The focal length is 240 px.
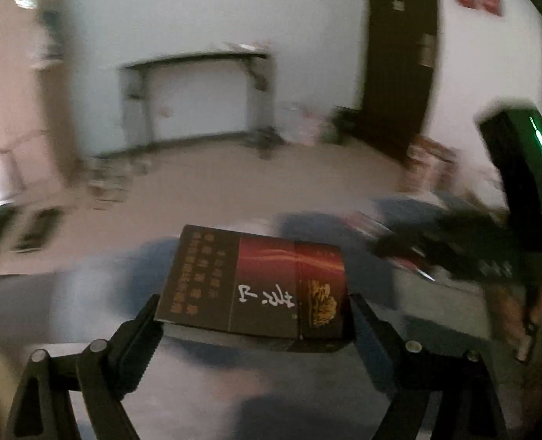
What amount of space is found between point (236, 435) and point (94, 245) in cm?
101.3

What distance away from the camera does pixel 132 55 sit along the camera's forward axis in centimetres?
112.5

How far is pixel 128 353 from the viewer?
65 millimetres

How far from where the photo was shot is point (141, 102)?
4.423ft

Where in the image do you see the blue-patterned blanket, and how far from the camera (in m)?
[195,400], 0.125 m

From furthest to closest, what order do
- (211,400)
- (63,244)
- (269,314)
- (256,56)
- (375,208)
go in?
(256,56) > (63,244) > (375,208) > (211,400) > (269,314)

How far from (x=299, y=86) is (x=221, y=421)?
1.958 metres

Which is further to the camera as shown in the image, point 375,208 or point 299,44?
point 299,44

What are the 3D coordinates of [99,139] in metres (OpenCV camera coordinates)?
(-1.240, -0.615, 1.370)

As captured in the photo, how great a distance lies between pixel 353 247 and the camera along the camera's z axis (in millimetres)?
244

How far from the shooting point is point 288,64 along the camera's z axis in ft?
5.019

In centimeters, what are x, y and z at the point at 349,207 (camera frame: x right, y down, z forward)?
(10.3, -1.7, 30.4)

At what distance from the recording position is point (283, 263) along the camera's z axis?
0.115 m

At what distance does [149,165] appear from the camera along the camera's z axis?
55.23 inches

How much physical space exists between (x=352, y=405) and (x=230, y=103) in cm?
181.3

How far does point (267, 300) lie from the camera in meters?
0.101

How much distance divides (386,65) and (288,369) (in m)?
1.994

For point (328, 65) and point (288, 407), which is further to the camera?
point (328, 65)
